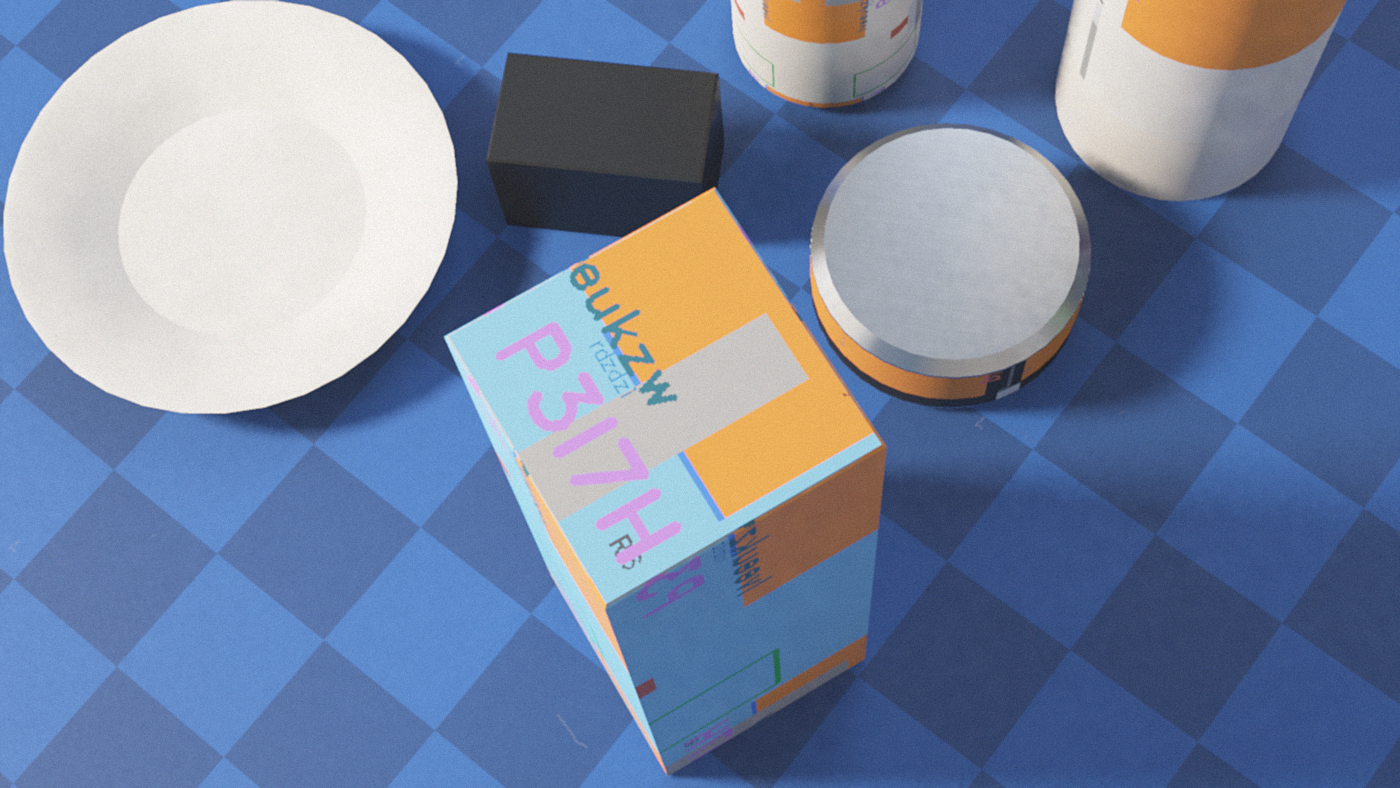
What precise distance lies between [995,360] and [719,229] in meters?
0.18

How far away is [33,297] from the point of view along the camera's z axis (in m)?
0.65

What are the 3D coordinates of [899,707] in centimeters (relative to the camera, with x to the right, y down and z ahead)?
(5.9, 9.3, 60.4)

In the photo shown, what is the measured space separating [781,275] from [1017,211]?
0.264 ft

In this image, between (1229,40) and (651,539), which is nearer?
(651,539)

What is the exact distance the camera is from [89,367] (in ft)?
2.08

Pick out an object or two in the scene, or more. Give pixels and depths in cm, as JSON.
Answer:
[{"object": "can", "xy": [948, 264], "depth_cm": 61.5}]

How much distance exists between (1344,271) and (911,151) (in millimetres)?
144

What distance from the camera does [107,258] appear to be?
26.07 inches

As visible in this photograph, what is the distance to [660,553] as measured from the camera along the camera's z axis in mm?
421

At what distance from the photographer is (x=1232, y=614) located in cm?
60.8

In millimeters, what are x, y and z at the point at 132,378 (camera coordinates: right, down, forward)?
(-177, -5, 635)

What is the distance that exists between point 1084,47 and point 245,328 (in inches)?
10.92

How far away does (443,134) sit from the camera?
0.66 meters

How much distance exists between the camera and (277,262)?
0.66 meters

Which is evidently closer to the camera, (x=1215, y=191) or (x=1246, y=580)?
(x=1246, y=580)

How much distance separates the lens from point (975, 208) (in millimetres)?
621

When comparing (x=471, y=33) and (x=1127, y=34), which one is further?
(x=471, y=33)
